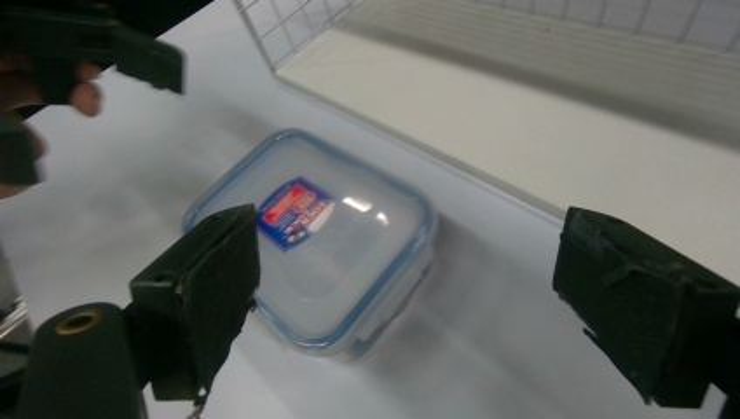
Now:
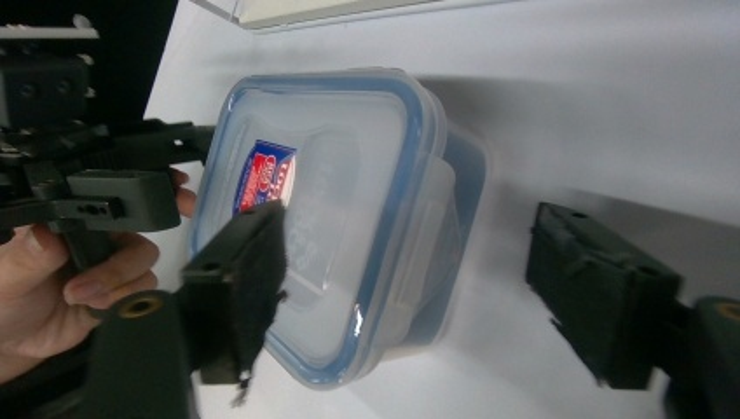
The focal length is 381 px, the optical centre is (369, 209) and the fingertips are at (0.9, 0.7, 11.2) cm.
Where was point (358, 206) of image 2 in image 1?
[372, 255]
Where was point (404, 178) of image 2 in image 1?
[407, 252]
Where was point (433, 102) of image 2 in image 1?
[438, 220]
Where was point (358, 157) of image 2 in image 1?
[382, 227]
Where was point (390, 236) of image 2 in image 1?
[388, 279]
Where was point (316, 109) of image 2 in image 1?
[360, 183]
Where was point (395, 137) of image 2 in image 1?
[410, 227]
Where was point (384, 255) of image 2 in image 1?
[381, 289]
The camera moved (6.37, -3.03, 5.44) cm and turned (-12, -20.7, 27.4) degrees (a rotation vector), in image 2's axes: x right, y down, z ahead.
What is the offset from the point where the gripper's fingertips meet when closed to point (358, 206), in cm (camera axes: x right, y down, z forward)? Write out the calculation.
In image 1: (372, 255)
Lens distortion: small
Without the rotation = (372, 255) rotated by (12, 20.7, -27.4) degrees = (515, 136)
Disparity in x = 515 - 358 = 157 px
Pixels from centre = 515 - 369 = 146 px
Depth = (focal length · move right - pixels from centre · move ahead) / disparity = (381 · 6.37 - 146 · 5.44) / 157 = (2426.97 - 794.24) / 157 = 1632.73 / 157 = 10.4 cm
Right of the camera = (x - centre x) · depth / focal length = (358 - 369) · 10.4 / 381 = -0.3 cm
Down from the camera = (y - centre y) · depth / focal length = (206 - 209) · 10.4 / 381 = -0.1 cm
Offset = (right, down, depth) - fingertips = (-0.3, -0.1, 10.4) - (0.9, 0.7, 11.2) = (-1.2, -0.8, -0.8) cm
If I closed now, would that point be between the fingertips? yes
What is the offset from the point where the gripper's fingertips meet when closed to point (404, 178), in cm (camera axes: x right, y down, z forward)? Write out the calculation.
In image 1: (407, 252)
Lens distortion: small
Without the rotation = (407, 252) rotated by (12, 20.7, -27.4) degrees = (551, 114)
Disparity in x = 551 - 404 = 147 px
Pixels from centre = 551 - 369 = 182 px
Depth = (focal length · move right - pixels from centre · move ahead) / disparity = (381 · 6.37 - 182 · 5.44) / 147 = (2426.97 - 990.08) / 147 = 1436.89 / 147 = 9.8 cm
Right of the camera = (x - centre x) · depth / focal length = (404 - 369) · 9.8 / 381 = 0.9 cm
Down from the camera = (y - centre y) · depth / focal length = (178 - 209) · 9.8 / 381 = -0.8 cm
Offset = (right, down, depth) - fingertips = (0.9, -0.8, 9.8) - (0.9, 0.7, 11.2) = (0.0, -1.5, -1.4) cm
If I closed now, would that point be between the fingertips? no
